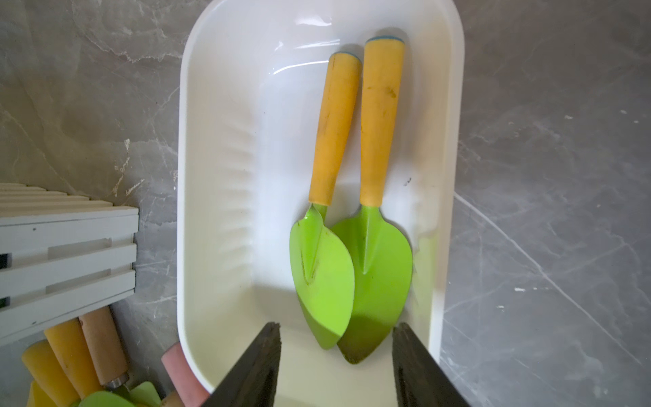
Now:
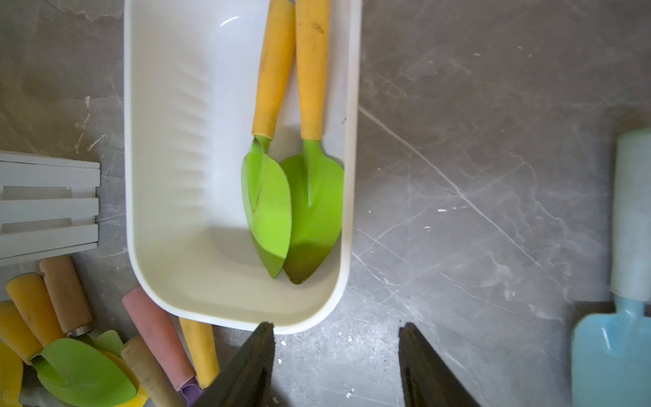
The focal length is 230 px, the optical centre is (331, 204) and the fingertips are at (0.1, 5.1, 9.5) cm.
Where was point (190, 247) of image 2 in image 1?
[234, 310]
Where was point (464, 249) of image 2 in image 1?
[545, 335]
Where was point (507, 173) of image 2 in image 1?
[602, 254]
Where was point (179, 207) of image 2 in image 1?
[226, 270]
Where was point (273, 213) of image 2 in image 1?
[332, 290]
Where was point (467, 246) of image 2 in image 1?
[549, 333]
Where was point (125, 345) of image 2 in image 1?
[163, 402]
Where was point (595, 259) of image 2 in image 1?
out of view
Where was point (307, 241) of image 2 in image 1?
[363, 314]
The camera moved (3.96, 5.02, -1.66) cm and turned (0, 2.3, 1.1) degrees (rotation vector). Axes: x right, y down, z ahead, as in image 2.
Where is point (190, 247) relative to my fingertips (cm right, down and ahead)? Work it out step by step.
In image 1: (234, 310)
Lens distortion: small
Without the rotation = (234, 310) rotated by (0, -2.3, -1.1) degrees = (225, 314)
Shift in y = 314 - 247 = 67 px
Pixels from centre = 314 - 204 = 110 px
Depth = (focal length * move down - pixels from centre * move ahead) / shift = (230 * 5.02 - 110 * (-1.66)) / 67 = (1154.6 - (-182.6)) / 67 = 1337.2 / 67 = 20.0 cm
Right of the camera: about -12.4 cm
Down from the camera: about 3.5 cm
Offset = (right, down, depth) - fingertips = (-12.4, 3.5, 20.0) - (0.1, 5.1, 9.5) = (-12.5, -1.6, 10.5) cm
Between the fingers? no
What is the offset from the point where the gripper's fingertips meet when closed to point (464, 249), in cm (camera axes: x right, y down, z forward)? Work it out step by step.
In image 1: (545, 335)
Lens distortion: small
Without the rotation = (545, 335) rotated by (0, -2.3, -1.1) degrees = (531, 326)
Shift in y = 326 - 249 = 77 px
Pixels from centre = 326 - 204 = 122 px
Depth = (focal length * move down - pixels from centre * move ahead) / shift = (230 * 5.02 - 122 * (-1.66)) / 77 = (1154.6 - (-202.52)) / 77 = 1357.12 / 77 = 17.6 cm
Right of the camera: about 10.2 cm
Down from the camera: about 3.1 cm
Offset = (right, down, depth) - fingertips = (10.2, 3.1, 17.6) - (0.1, 5.1, 9.5) = (10.1, -2.0, 8.1) cm
Between the fingers? no
